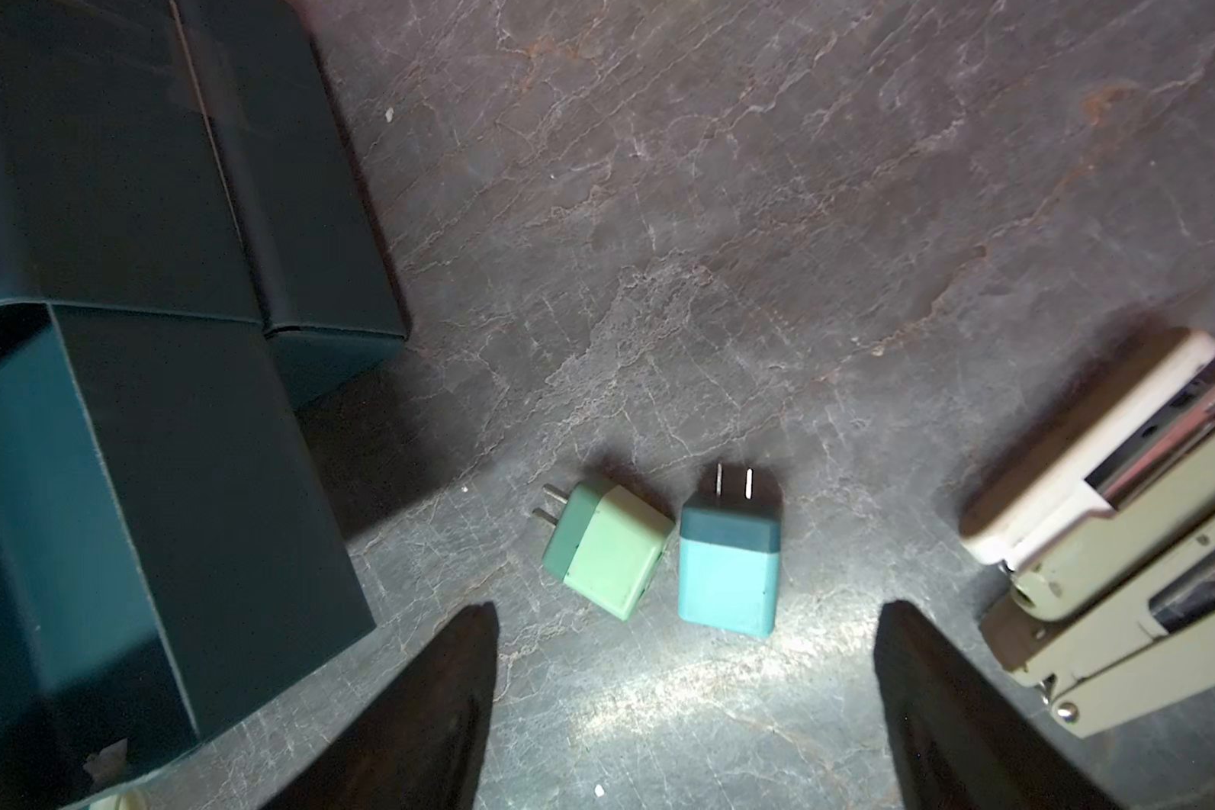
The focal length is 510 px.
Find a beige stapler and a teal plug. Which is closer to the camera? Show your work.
Beige stapler: pixel (1107, 662), depth ≈ 17.3 cm
Teal plug: pixel (725, 538), depth ≈ 20.6 cm
Comparison: 17.3 < 20.6
Answer: beige stapler
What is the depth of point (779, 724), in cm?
22.3
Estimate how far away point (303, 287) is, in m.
0.221
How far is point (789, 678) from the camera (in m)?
0.223
